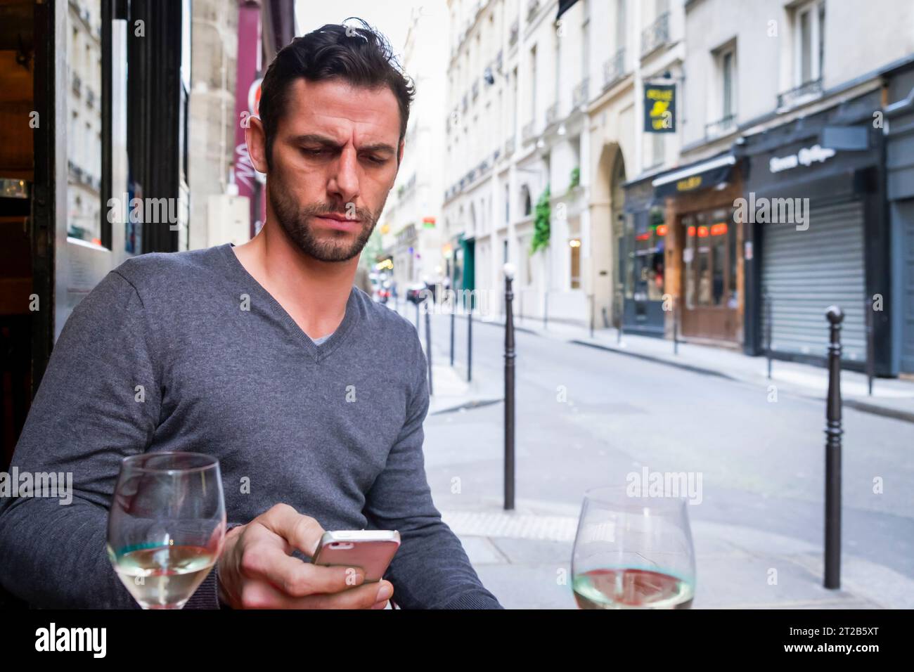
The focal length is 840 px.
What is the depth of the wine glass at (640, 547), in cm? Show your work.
Endpoints: (571, 554), (695, 554)
True size ≈ 12.3 cm
Size in the image = 695 − 571 = 124 px
Distance from the camera = focal length × true size / size in the image = 840 × 12.3 / 124 = 83.3 cm
